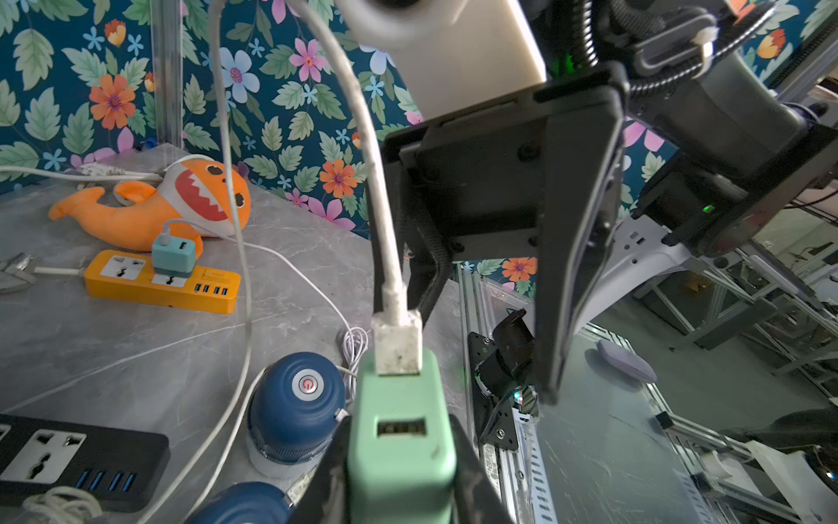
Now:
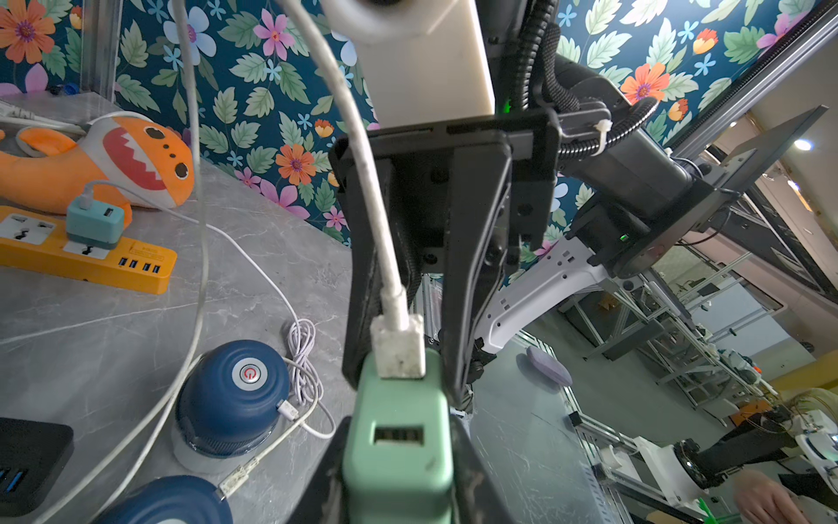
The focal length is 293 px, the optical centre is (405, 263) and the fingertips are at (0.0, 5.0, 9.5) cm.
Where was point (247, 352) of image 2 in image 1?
[304, 363]
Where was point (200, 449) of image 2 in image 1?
[270, 456]
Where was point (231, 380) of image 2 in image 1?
[291, 392]
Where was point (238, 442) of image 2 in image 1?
[303, 450]
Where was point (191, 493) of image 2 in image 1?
[263, 499]
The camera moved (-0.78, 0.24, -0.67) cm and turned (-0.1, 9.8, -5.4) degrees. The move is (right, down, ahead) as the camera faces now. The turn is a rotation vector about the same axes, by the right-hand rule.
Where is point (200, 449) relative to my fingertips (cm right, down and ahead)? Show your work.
In image 1: (270, 456)
Lens distortion: small, but non-square pixels can throw off triangulation
Estimated depth ≈ 25.0 cm
Right of the camera ≈ -17.4 cm
Down from the camera ≈ 14.8 cm
Offset = (right, down, depth) - fingertips = (-17.4, 14.8, 25.0) - (0.0, 5.0, 9.5) = (-17.4, 9.8, 15.5) cm
Between the fingers? no
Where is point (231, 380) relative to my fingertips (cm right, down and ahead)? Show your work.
In image 1: (291, 392)
Lens distortion: small, but non-square pixels can throw off triangulation
Estimated depth ≈ 25.2 cm
Right of the camera ≈ -14.9 cm
Down from the camera ≈ 9.4 cm
Offset = (right, down, depth) - fingertips = (-14.9, 9.4, 25.2) - (0.0, 5.0, 9.5) = (-14.9, 4.4, 15.7) cm
Between the fingers? no
